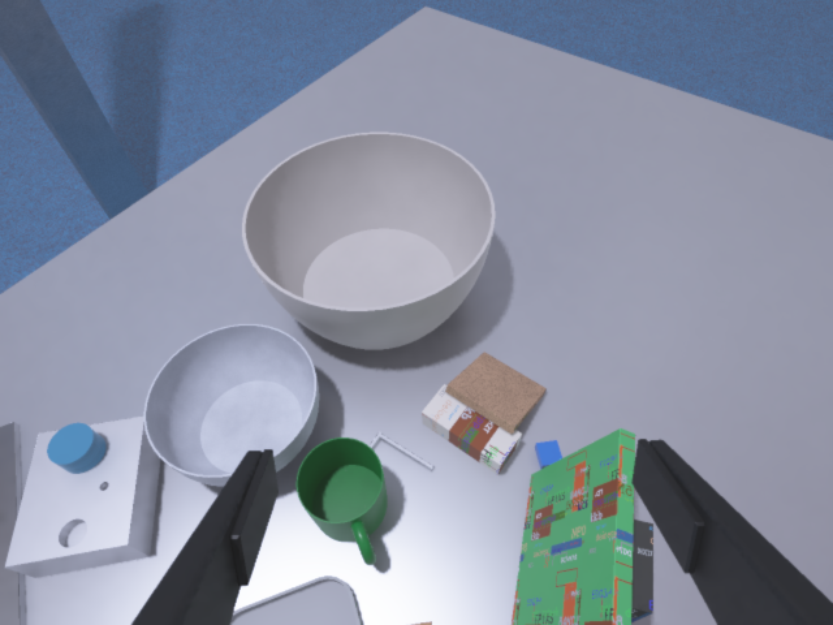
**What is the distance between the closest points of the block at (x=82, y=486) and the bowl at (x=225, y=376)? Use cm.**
1.7

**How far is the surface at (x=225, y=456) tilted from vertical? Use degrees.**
90

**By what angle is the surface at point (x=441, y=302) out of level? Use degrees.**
83

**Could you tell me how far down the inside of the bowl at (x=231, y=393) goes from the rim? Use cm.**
6.5

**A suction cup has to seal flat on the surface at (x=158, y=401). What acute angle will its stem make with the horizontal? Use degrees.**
5

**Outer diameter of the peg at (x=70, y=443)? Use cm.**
3.8

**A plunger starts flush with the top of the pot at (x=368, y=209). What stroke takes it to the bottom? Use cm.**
11.6

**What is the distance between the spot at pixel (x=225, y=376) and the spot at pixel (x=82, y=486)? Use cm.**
15.2

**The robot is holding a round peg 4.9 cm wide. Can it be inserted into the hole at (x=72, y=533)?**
Nope.

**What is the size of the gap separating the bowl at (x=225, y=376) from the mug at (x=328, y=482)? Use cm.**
1.5

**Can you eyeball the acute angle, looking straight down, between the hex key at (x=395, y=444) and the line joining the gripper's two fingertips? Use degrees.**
35

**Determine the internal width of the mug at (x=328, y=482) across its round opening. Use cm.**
6.8

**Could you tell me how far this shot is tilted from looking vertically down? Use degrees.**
36

